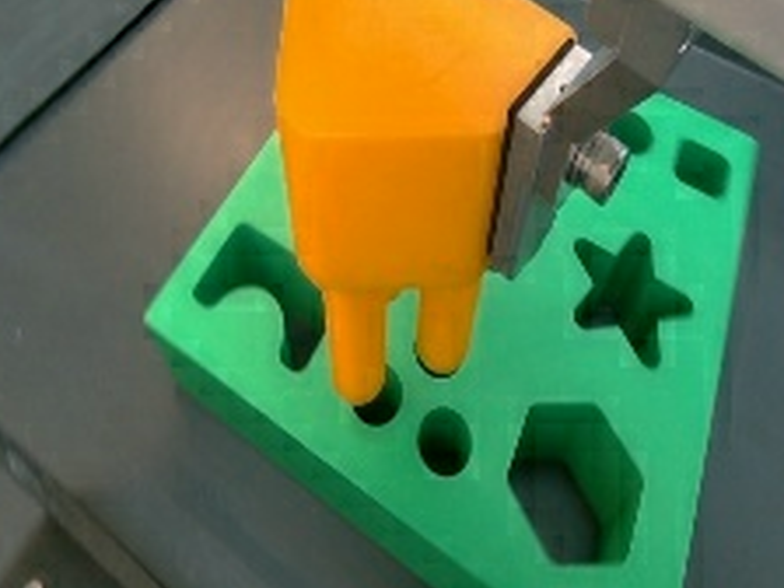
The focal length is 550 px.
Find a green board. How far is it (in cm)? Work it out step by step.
Pixel: (551, 488)
Endpoints: (148, 316), (710, 414)
Apparent size = sqrt((710 - 148)^2 + (414 - 316)^2) = 570 px
Physical size ≈ 24.5 cm
Depth = focal length * physical size / apparent size = 550 * 24.5 / 570 = 23.6 cm
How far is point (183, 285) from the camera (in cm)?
25.1
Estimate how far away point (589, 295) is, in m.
0.283
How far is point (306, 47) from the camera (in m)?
0.118
